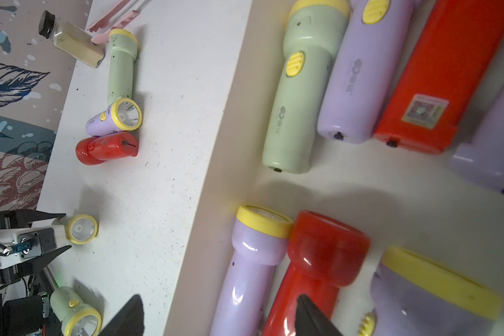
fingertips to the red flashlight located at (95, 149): 336 mm
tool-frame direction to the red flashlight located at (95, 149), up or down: down
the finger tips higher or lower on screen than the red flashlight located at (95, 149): lower
